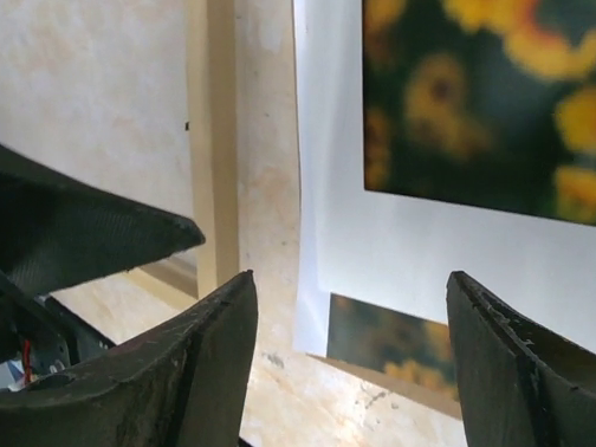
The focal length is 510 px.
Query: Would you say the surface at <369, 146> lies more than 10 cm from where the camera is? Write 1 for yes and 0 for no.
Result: 1
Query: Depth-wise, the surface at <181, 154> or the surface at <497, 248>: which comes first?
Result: surface at <497, 248>
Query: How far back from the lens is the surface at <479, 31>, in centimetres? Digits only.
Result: 15.4
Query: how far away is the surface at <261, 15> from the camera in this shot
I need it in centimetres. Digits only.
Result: 21.3
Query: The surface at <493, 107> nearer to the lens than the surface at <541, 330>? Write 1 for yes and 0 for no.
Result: 0
